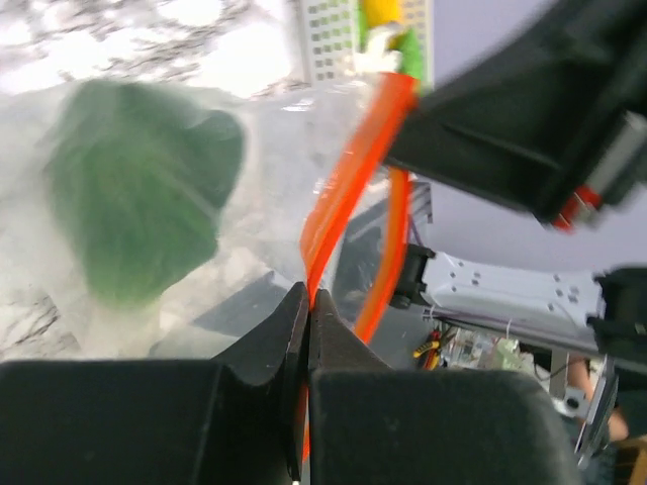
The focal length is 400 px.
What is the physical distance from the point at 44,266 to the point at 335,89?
0.363 meters

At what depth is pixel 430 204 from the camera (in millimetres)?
855

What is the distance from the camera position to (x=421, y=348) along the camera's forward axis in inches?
35.73

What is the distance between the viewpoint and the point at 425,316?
91.0cm

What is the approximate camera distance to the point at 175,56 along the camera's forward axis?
0.363 metres

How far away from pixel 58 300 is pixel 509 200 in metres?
0.330

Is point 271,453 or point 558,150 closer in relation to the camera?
point 271,453

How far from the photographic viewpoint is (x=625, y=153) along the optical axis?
0.139 meters

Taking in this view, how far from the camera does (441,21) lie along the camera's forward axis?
685 mm

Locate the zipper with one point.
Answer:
(343, 182)

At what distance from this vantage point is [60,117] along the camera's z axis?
0.968ft

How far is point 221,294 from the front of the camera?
0.421m

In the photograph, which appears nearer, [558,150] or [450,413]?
[450,413]

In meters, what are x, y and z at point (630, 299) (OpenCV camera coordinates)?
(0.310, 0.053, 0.400)

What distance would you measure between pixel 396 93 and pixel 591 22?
0.068 metres

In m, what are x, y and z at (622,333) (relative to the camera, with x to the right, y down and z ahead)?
(0.297, 0.087, 0.393)

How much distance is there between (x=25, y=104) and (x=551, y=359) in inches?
38.09

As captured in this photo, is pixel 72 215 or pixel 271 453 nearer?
pixel 271 453
